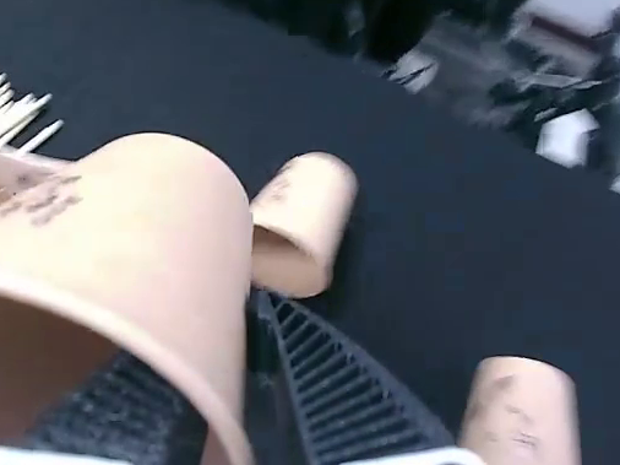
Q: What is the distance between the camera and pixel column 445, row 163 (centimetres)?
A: 51.7cm
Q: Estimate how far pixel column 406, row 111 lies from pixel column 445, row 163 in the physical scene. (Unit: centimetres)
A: 6.5cm
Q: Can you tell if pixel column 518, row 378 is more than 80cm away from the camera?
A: no
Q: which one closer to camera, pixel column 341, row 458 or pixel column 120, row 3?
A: pixel column 341, row 458
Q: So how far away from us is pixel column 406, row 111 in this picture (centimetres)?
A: 53.4cm
